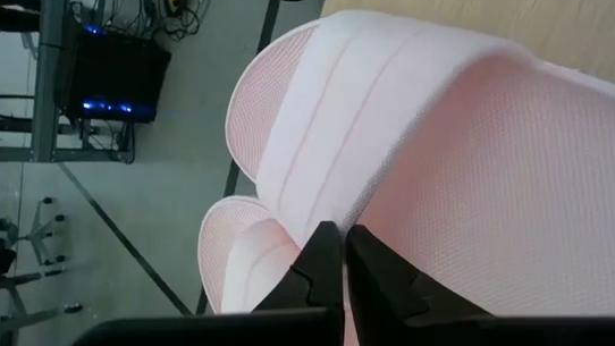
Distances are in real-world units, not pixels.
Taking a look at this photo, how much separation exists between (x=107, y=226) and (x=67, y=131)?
83.3 cm

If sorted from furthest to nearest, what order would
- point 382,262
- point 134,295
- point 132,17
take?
point 134,295, point 132,17, point 382,262

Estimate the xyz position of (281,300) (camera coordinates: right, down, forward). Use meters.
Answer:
(-0.004, 0.022, 0.063)

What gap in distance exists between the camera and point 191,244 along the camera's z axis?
6.953ft

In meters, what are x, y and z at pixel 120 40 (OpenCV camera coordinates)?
(-1.019, -0.724, 1.994)

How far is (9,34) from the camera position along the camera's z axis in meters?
2.04

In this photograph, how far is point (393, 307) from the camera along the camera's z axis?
62 mm

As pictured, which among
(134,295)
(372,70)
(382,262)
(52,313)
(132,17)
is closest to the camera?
(382,262)

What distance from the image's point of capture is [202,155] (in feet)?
6.58

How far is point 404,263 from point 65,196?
4049mm

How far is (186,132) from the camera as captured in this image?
210.1 cm

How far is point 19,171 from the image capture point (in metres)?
4.07

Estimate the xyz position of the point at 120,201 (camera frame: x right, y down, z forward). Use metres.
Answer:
(-1.367, 0.208, 2.683)

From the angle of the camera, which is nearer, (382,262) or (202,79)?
(382,262)

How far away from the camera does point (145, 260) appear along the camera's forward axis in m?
2.48

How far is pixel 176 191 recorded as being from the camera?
2.19m

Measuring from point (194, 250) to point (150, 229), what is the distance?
1.682ft

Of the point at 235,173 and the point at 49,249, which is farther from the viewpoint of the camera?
the point at 49,249

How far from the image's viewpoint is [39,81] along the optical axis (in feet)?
6.40

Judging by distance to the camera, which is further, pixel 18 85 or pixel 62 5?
pixel 18 85

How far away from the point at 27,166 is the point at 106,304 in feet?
6.92

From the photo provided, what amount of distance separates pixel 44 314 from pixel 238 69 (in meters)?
2.83

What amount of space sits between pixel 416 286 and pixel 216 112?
76.48 inches
